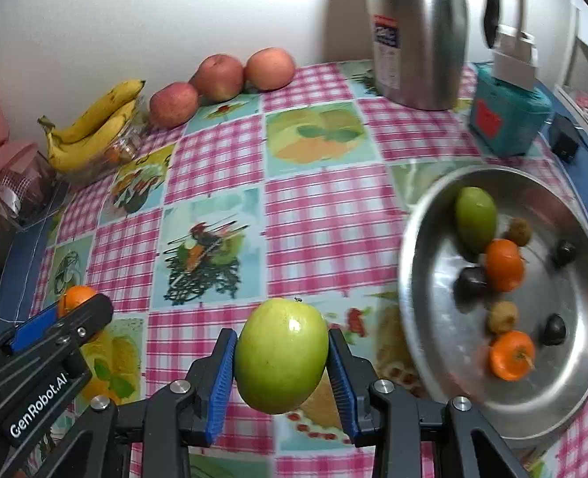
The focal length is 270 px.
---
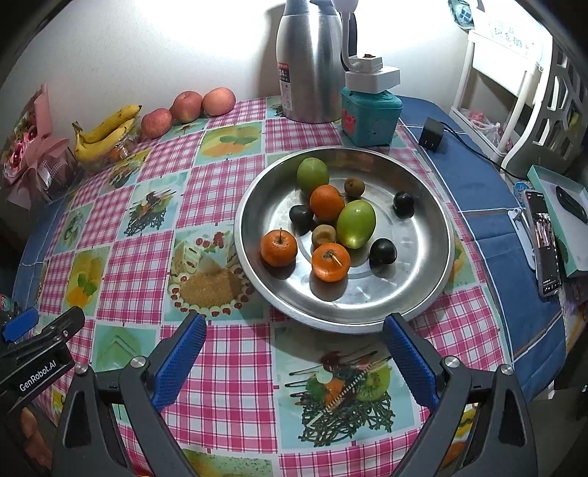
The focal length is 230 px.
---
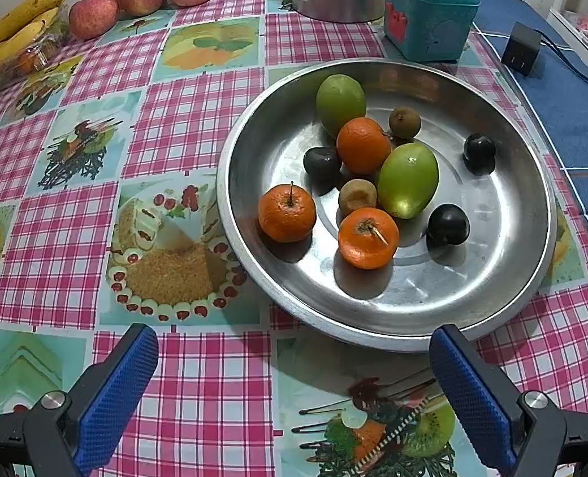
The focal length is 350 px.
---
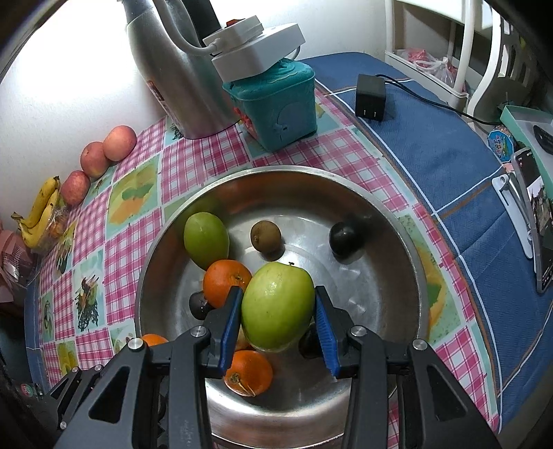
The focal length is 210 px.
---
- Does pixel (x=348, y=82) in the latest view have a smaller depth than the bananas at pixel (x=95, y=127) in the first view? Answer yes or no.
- yes
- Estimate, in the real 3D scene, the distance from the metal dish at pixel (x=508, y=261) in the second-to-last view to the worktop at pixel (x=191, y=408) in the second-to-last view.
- 219 millimetres
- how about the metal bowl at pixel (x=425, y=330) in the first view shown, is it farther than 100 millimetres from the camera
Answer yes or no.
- yes
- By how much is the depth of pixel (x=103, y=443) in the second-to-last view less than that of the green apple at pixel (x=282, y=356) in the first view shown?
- 25 millimetres
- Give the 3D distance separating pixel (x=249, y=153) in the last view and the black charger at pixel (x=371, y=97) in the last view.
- 163 millimetres
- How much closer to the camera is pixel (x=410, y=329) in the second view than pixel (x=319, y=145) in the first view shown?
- 194 millimetres
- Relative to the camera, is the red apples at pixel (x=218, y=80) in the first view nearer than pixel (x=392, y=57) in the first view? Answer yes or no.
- no
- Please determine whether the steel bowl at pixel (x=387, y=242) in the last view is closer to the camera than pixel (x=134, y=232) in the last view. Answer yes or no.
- yes
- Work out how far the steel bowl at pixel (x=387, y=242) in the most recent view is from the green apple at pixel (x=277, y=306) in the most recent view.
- 97 millimetres
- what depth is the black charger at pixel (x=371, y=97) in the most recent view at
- 190 millimetres
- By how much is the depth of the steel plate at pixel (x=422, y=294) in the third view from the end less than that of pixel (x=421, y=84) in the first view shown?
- 82 millimetres
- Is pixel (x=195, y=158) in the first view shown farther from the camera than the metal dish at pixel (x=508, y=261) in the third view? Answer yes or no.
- yes
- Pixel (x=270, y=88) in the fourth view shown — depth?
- 151 millimetres
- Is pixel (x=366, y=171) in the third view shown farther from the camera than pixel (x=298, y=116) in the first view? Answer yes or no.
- no
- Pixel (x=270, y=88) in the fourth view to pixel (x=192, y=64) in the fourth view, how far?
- 122 millimetres
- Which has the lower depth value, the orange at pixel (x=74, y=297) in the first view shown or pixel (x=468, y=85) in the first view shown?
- the orange at pixel (x=74, y=297) in the first view shown
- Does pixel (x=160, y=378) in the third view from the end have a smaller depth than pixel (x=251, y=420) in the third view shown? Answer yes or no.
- yes
